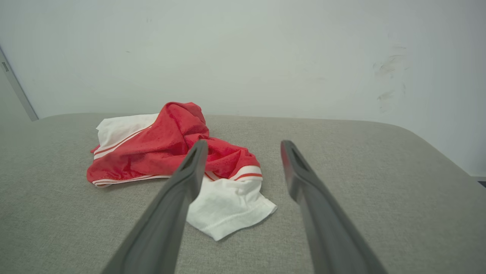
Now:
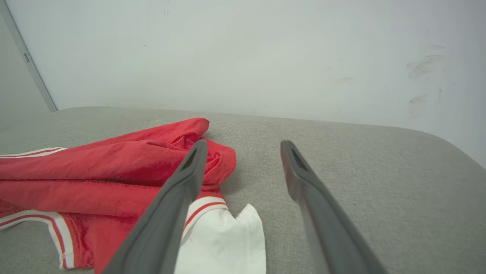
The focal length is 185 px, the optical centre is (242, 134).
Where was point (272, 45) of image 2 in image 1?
[251, 50]
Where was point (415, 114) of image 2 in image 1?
[383, 109]
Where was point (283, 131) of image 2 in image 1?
[263, 128]
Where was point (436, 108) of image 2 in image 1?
[401, 103]
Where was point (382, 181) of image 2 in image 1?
[349, 166]
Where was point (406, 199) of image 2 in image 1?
[369, 179]
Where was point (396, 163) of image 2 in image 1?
[362, 150]
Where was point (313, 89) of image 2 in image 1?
[291, 89]
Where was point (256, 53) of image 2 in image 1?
[236, 58]
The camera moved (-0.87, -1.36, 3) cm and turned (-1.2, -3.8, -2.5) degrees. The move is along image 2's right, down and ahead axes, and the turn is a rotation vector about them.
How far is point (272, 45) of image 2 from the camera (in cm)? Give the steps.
Same point in image 1: (251, 50)
Lens distortion: small
Corrected for the turn = (251, 50) rotated by (1.2, 3.8, 2.5) degrees = (267, 45)
Shift in x = 267 - 272 = -5 px, too small to triangulate
Estimated depth ≈ 54.1 cm
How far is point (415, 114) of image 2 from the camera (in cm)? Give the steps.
Same point in image 1: (383, 109)
Lens distortion: too large to triangulate
Estimated depth ≈ 53.9 cm
